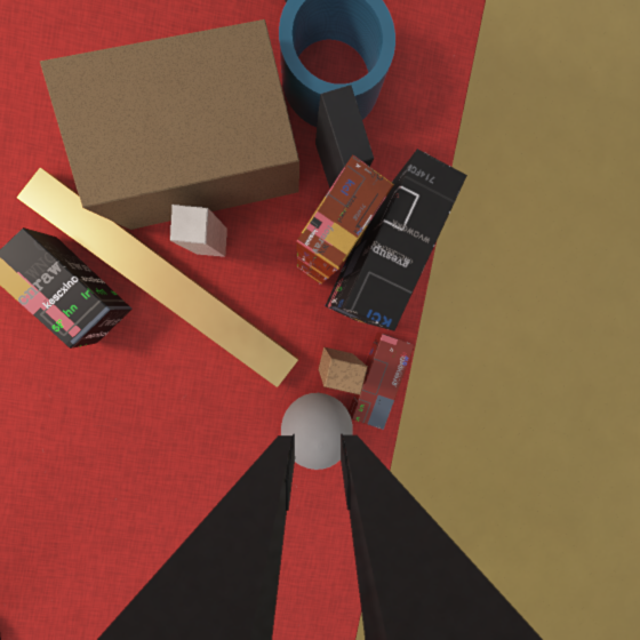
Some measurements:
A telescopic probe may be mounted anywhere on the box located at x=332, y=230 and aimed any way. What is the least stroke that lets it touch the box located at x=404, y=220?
4 mm
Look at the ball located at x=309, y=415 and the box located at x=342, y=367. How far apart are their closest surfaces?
16 mm
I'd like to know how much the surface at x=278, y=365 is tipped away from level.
0 degrees
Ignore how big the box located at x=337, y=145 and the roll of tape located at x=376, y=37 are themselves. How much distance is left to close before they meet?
6 mm
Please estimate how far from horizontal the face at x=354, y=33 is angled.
90 degrees
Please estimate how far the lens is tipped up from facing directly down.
5 degrees
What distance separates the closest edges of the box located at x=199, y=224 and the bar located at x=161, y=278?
22 mm
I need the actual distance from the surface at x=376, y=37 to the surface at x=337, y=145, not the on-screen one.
125 mm
